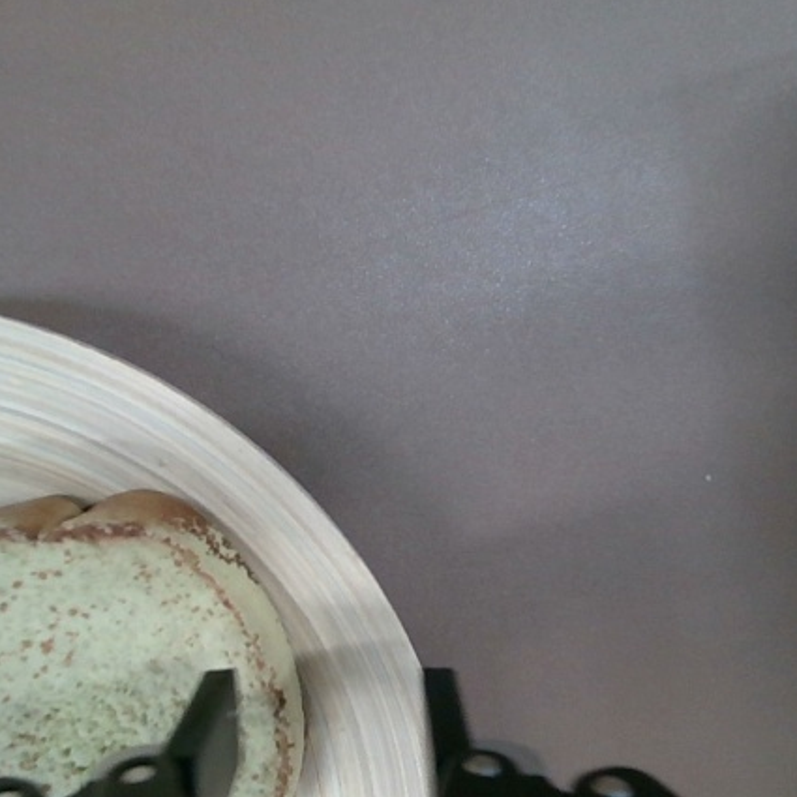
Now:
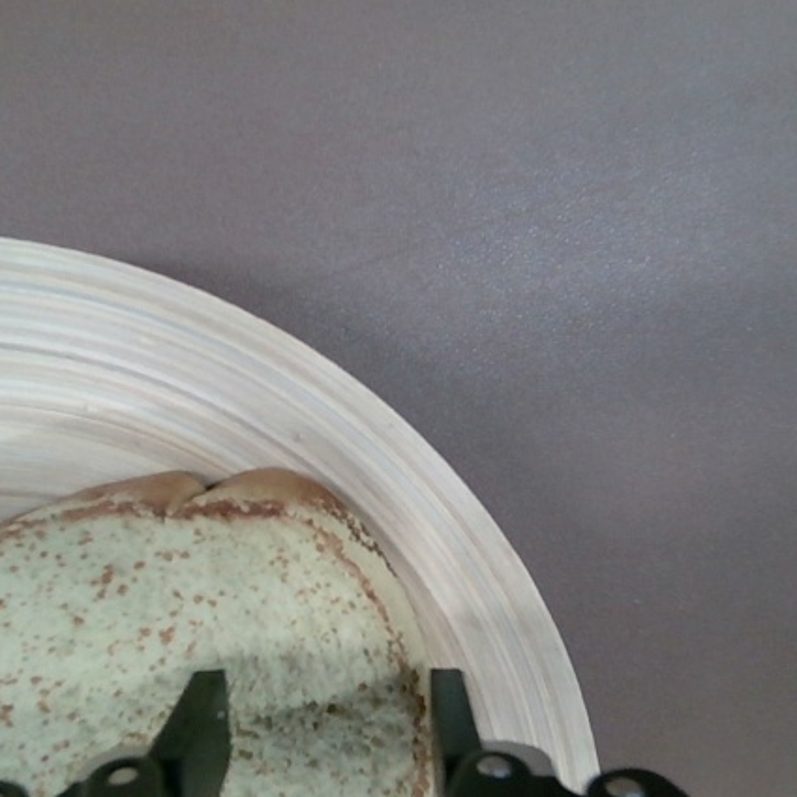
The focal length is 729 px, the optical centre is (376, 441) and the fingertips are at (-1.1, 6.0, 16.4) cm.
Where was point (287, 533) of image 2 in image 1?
[148, 551]
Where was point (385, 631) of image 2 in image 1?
[242, 634]
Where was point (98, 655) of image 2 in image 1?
out of view
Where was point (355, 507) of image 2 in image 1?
[217, 522]
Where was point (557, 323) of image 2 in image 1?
[420, 341]
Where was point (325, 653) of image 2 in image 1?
[190, 656]
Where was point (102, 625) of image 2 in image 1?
out of view
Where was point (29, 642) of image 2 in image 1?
out of view
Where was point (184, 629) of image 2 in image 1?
[62, 639]
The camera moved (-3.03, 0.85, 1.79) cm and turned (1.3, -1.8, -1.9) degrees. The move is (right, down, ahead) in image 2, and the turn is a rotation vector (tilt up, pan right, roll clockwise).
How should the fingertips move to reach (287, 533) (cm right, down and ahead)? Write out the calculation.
Same point in image 1: (148, 551)
Lens distortion: small
With the camera's turn undone = (148, 551) rotated by (-1.3, 1.8, 1.9) degrees = (168, 560)
Disparity in x = 168 - 287 = -119 px
Pixels from centre = 168 - 376 = -208 px
Depth = (focal length × move right - pixels from centre × move ahead) / disparity = (729 × (-3.03) - (-208) × 1.79) / (-119) = (-2208.87 - (-372.32)) / (-119) = -1836.55 / (-119) = 15.4 cm
Right of the camera = (x - centre x) × depth / focal length = (287 - 376) × 15.4 / 729 = -1.9 cm
Down from the camera = (y - centre y) × depth / focal length = (533 - 441) × 15.4 / 729 = 1.9 cm
From the fingertips = (right, down, depth) - fingertips = (-1.9, 1.9, 15.4) - (-1.1, 6.0, 16.4) = (-0.8, -4.1, -1.0) cm
If I closed now, would that point be between the fingertips? no
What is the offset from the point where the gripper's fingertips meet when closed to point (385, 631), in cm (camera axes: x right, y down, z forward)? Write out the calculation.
Same point in image 1: (242, 634)
Lens distortion: small
With the camera's turn undone = (242, 634) rotated by (-1.3, 1.8, 1.9) degrees = (258, 647)
Disparity in x = 258 - 385 = -127 px
Pixels from centre = 258 - 376 = -118 px
Depth = (focal length × move right - pixels from centre × move ahead) / disparity = (729 × (-3.03) - (-118) × 1.79) / (-127) = (-2208.87 - (-211.22)) / (-127) = -1997.65 / (-127) = 15.7 cm
Right of the camera = (x - centre x) × depth / focal length = (385 - 376) × 15.7 / 729 = 0.2 cm
Down from the camera = (y - centre y) × depth / focal length = (631 - 441) × 15.7 / 729 = 4.1 cm
From the fingertips = (right, down, depth) - fingertips = (0.2, 4.1, 15.7) - (-1.1, 6.0, 16.4) = (1.3, -1.9, -0.7) cm
If I closed now, would that point be between the fingertips? no
